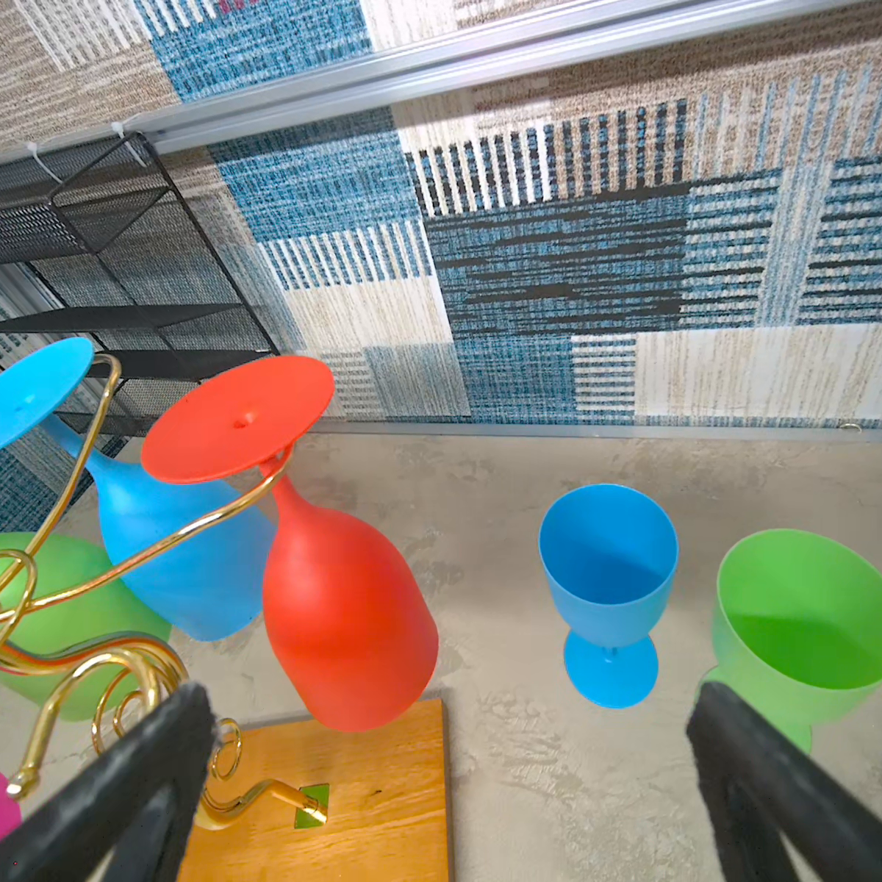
Input: A box must be placed so both the upright green goblet seen at (x=808, y=611) and the upright blue goblet seen at (x=608, y=564) are to its right in the image. Which one should it sit just beside, the upright blue goblet seen at (x=608, y=564) or the upright green goblet seen at (x=808, y=611)? Format: JSON
Output: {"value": "the upright blue goblet"}
Input: Interpolating halfway from the upright blue goblet seen at (x=608, y=564) toward the upright green goblet seen at (x=808, y=611), is the new point to the right or left of where you started? Format: JSON
Output: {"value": "right"}
